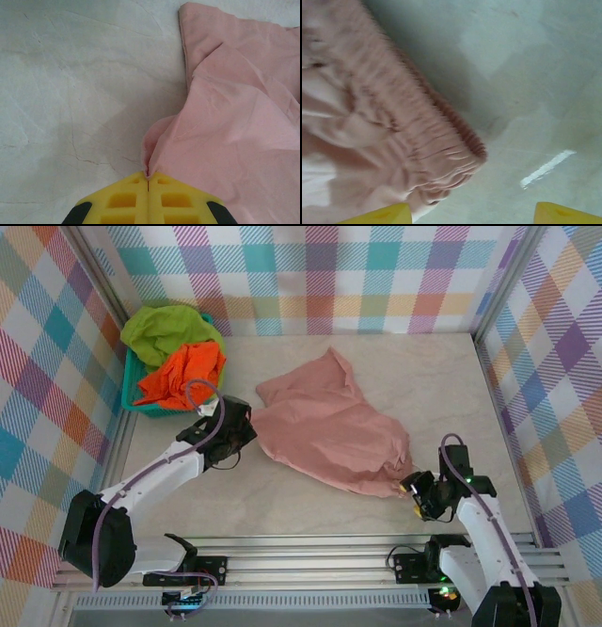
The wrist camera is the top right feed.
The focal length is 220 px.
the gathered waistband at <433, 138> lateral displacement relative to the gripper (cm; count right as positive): -1.8
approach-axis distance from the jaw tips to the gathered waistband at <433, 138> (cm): 2.2
